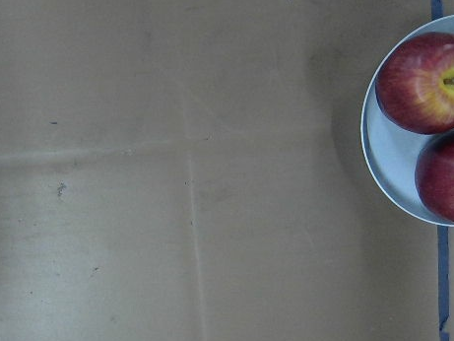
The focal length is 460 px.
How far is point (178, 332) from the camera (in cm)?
44.4
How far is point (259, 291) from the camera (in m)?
0.44
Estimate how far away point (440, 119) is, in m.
0.34
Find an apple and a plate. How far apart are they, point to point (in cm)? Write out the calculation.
Apple: pixel (428, 82), depth ≈ 33.9 cm
Plate: pixel (391, 148), depth ≈ 40.8 cm
Offset in the image plane ≈ 4.1 cm
Depth offset = 40.8 − 33.9 = 6.9 cm
Total distance = √(offset in the image plane² + depth offset²) = √(4.1² + 6.9²) = 8.0 cm
